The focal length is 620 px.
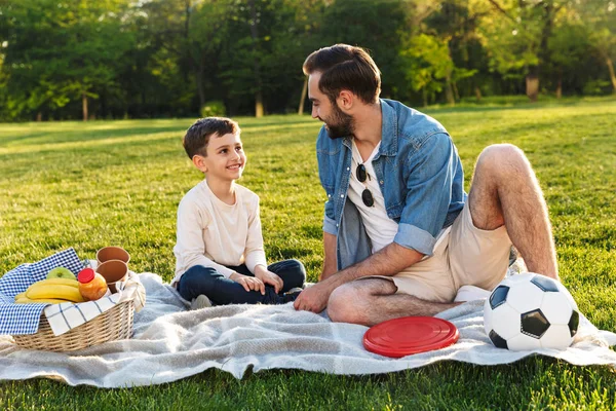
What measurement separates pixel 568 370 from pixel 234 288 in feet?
6.11

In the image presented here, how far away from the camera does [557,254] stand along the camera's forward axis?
14.9ft

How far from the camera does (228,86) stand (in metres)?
41.6

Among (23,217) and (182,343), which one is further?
(23,217)

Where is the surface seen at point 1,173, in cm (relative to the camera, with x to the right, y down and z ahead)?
(-524, -55, 1056)

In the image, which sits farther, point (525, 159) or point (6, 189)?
point (6, 189)

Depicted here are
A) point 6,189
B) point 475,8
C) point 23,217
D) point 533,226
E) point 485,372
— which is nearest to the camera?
point 485,372

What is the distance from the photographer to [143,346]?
9.93 ft

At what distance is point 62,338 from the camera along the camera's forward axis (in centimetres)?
287

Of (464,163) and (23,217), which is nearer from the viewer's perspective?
(23,217)

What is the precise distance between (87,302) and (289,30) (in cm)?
3986

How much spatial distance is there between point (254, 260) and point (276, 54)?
36007 mm

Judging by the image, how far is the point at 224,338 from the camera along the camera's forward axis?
10.00 ft

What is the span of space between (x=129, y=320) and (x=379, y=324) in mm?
1265

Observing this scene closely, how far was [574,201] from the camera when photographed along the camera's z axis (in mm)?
6203

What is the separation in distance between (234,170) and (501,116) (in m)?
15.6

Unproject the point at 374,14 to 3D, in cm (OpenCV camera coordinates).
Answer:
(392, -1126, 3653)

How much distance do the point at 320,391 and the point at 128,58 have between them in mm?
40548

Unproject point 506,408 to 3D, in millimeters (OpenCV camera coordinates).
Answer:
(736, 751, 2289)

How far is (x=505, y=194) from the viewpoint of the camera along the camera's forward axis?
10.1 feet

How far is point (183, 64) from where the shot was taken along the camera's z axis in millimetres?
41031

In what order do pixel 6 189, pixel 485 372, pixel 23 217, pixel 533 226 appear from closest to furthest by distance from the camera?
pixel 485 372 → pixel 533 226 → pixel 23 217 → pixel 6 189

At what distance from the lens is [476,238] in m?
3.24
